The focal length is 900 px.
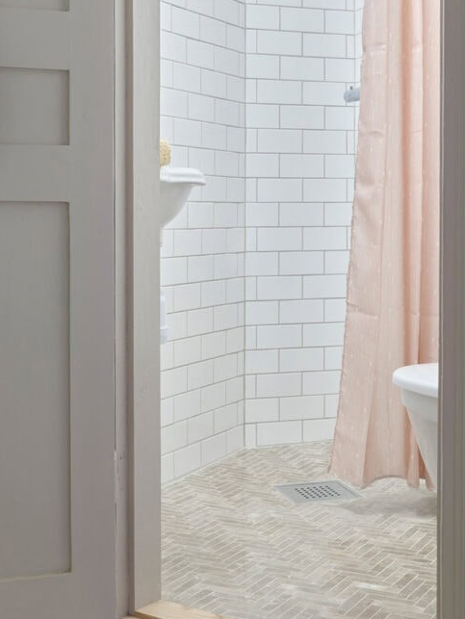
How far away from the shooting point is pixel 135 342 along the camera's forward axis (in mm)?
1602

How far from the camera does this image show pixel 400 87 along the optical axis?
8.26 ft

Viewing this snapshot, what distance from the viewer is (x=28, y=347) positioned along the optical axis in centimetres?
148

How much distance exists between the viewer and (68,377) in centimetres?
150

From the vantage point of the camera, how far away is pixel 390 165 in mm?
2538

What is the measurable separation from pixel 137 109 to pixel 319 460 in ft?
6.01

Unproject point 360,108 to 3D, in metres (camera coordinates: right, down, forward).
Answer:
(0.37, -0.58, 2.55)

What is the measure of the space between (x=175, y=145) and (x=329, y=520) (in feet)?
4.11

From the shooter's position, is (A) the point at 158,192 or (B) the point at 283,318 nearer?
(A) the point at 158,192

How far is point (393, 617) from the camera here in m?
1.79

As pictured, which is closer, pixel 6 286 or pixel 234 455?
pixel 6 286

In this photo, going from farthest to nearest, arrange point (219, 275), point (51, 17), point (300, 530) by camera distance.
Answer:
1. point (219, 275)
2. point (300, 530)
3. point (51, 17)

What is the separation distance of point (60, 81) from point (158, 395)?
0.59 metres

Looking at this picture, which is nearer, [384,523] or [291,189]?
[384,523]

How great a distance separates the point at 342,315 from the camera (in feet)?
11.1

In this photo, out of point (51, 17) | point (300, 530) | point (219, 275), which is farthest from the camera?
point (219, 275)

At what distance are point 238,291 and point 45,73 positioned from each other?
1854 millimetres

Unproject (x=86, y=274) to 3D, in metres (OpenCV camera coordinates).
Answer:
(-0.24, -0.06, 1.49)

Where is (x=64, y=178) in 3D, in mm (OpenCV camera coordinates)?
(-276, -215, 1468)

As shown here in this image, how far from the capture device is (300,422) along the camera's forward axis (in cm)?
336

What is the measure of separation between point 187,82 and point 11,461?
5.71ft

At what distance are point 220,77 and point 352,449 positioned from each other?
135 cm

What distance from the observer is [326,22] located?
3.28 meters
